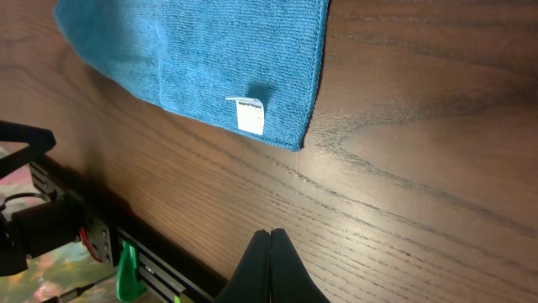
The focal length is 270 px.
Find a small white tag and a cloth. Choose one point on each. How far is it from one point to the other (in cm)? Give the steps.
Small white tag: at (250, 119), depth ≈ 19.3 cm
Cloth: at (193, 51), depth ≈ 21.0 cm
Offset across the image ≈ 7.1 cm
Depth offset = 21.0 − 19.3 = 1.7 cm
Straight-line distance = √(offset across the image² + depth offset²) = √(7.1² + 1.7²) = 7.3 cm
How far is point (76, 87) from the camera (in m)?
0.350
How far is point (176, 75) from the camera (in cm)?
22.4
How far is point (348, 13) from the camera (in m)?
0.143
